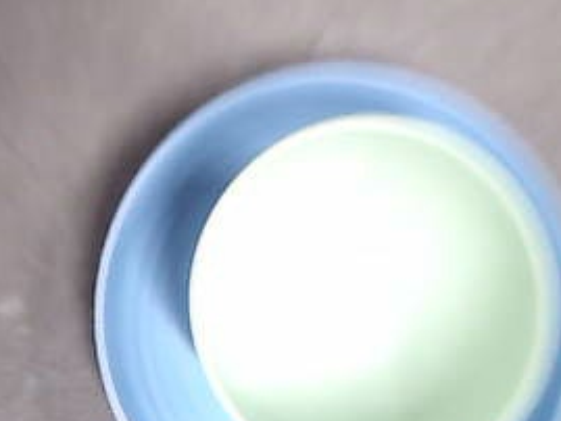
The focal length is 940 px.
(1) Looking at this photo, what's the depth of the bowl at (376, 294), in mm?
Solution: It's about 396mm away.
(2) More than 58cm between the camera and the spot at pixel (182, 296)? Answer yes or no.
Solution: no
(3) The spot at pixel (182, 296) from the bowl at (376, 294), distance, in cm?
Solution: approx 8.1cm
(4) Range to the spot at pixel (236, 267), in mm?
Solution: 382mm, roughly.
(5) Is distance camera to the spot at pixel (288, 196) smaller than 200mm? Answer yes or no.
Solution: no
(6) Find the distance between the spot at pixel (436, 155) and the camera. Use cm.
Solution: Roughly 35.9cm from the viewpoint.
